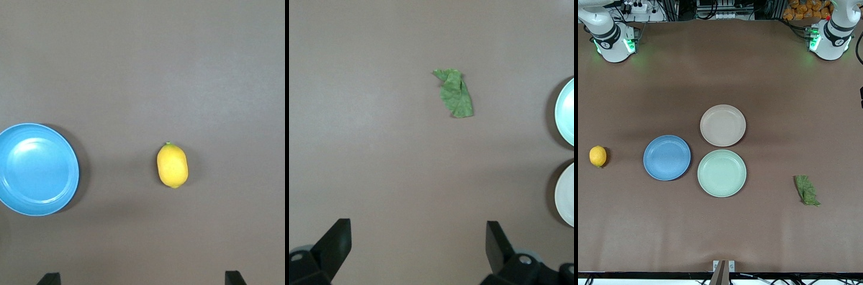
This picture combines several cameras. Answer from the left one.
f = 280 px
The lemon at column 173, row 164 has a depth from the camera of 53.1 cm.
Along its longest axis, the lemon at column 173, row 164 measures 8.6 cm.
A grasp on the lemon at column 173, row 164 requires a jaw opening of about 6.1 cm.
